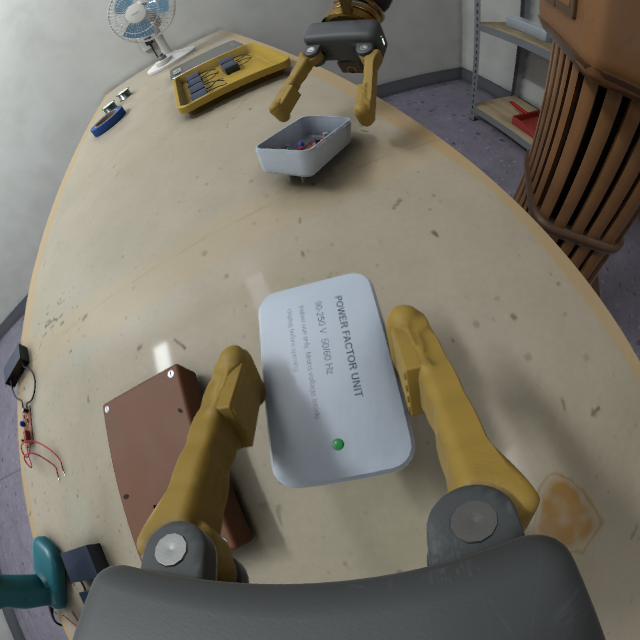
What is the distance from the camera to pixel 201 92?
43.9cm

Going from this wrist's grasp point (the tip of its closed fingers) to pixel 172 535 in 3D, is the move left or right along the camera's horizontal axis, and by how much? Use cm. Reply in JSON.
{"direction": "left", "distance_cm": 3.5}

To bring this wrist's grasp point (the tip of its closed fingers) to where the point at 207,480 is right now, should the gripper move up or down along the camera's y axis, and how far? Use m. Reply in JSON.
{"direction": "down", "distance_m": 0.030}

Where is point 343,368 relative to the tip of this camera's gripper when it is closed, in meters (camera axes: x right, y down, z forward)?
(0.009, 0.005, 0.000)

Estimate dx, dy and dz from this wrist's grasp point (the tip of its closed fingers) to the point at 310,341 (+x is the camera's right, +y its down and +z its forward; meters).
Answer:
(-0.005, -0.006, 0.010)

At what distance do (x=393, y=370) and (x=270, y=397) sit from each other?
0.06 m

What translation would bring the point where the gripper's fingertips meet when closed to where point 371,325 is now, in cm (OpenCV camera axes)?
(2.3, -1.4, 0.7)

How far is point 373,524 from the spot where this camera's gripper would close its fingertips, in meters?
0.11

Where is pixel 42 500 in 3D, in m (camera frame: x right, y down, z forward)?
(-0.306, 0.199, 0.204)

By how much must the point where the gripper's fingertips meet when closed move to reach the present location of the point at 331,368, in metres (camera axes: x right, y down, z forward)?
(0.004, 0.005, 0.001)

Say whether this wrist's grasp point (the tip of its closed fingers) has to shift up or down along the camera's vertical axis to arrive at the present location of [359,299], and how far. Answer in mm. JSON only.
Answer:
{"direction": "up", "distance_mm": 26}

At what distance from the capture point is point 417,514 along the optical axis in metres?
0.15

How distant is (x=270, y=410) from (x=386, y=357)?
0.06m

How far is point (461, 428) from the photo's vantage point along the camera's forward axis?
0.07 metres

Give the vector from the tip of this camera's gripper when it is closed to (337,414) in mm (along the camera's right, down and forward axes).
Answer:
(6, 23, -9)

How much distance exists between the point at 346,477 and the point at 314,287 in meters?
0.09

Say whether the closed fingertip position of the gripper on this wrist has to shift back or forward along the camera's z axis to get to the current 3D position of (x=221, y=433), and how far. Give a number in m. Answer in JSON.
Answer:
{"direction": "back", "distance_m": 0.038}

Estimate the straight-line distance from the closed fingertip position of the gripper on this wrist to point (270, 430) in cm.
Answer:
4.0

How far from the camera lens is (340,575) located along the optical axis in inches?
5.77

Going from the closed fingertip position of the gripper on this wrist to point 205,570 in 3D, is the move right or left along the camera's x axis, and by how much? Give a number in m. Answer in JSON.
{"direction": "left", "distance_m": 0.025}
